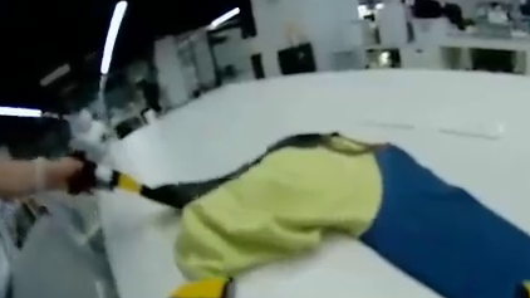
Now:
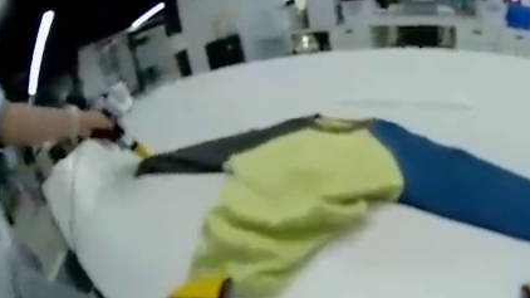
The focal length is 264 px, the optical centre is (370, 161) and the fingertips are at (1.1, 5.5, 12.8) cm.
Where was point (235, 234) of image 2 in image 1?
[200, 229]
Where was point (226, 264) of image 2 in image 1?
[189, 256]
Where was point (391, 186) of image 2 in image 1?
[356, 220]
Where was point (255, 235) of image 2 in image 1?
[215, 236]
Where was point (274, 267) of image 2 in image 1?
[216, 267]
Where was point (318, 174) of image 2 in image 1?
[294, 194]
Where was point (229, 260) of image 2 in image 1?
[191, 252]
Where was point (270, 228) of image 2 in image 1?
[227, 233]
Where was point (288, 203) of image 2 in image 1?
[250, 215]
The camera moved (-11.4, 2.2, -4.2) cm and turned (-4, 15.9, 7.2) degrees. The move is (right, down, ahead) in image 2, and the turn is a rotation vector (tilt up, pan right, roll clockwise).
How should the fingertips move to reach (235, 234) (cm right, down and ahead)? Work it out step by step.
In image 1: (200, 229)
Lens distortion: too large to triangulate
Estimated depth ~ 23.6 cm
Right of the camera ~ -13.7 cm
Down from the camera ~ 7.4 cm
Offset = (right, down, depth) - fingertips = (-13.7, 7.4, 23.6) - (1.1, 5.5, 12.8) = (-14.8, 1.9, 10.8) cm
Between the fingers? no
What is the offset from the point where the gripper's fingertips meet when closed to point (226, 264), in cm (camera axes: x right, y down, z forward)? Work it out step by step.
In image 1: (189, 256)
Lens distortion: too large to triangulate
Estimated depth ~ 22.7 cm
Right of the camera ~ -14.8 cm
Down from the camera ~ 10.6 cm
Offset = (right, down, depth) - fingertips = (-14.8, 10.6, 22.7) - (1.1, 5.5, 12.8) = (-15.9, 5.1, 9.9) cm
Between the fingers? no
